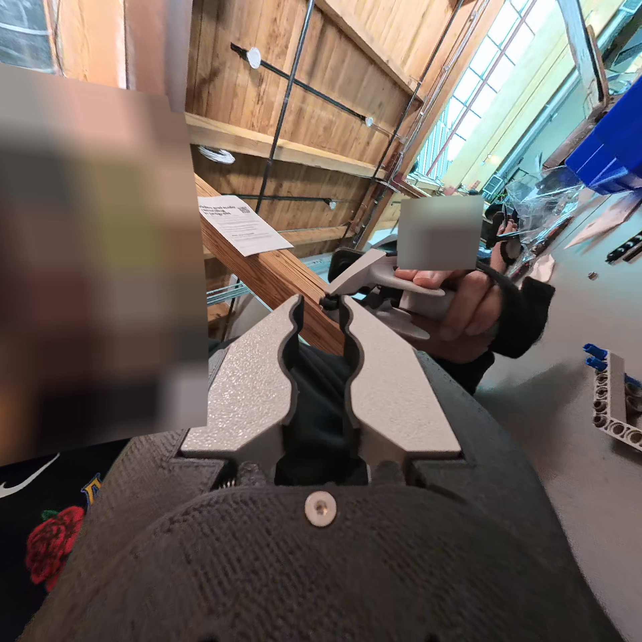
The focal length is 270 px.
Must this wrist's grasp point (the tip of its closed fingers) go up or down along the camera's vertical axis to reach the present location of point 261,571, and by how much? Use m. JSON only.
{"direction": "down", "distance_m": 0.054}

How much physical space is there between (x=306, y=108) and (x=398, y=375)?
13.036 ft

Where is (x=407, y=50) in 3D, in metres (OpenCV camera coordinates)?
(1.191, -3.738, 3.724)

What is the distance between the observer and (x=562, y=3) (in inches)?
37.15

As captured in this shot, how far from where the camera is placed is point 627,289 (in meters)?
0.215

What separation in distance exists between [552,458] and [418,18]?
17.477 feet

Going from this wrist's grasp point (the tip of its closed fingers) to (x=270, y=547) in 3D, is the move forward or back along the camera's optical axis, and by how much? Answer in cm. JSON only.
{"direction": "back", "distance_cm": 10.8}

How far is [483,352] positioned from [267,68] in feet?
11.093

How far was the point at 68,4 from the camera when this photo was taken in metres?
1.213

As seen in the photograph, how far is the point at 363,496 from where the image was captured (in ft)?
0.169

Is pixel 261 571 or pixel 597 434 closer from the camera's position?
pixel 261 571

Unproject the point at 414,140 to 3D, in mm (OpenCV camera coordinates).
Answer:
(1614, -3132, 4668)

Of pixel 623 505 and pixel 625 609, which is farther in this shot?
pixel 623 505

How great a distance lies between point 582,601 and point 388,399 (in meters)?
0.046

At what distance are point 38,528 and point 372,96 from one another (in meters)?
5.041

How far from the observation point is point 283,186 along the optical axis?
12.096 feet

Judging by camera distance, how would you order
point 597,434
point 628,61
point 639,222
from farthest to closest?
point 628,61
point 639,222
point 597,434

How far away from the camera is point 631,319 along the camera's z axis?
0.597ft

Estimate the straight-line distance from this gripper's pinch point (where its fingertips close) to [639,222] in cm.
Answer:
39.5

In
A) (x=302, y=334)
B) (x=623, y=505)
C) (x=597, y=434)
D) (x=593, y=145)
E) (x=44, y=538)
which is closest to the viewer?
(x=623, y=505)

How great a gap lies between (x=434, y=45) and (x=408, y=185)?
185.2cm

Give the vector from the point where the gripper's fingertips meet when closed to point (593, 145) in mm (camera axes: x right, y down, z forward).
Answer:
(415, -253, 258)

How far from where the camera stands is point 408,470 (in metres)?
0.064

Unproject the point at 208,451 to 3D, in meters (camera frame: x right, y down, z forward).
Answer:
(-0.026, 0.031, 0.063)

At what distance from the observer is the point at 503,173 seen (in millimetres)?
4776

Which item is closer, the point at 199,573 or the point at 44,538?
the point at 199,573

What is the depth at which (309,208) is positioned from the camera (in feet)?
14.574
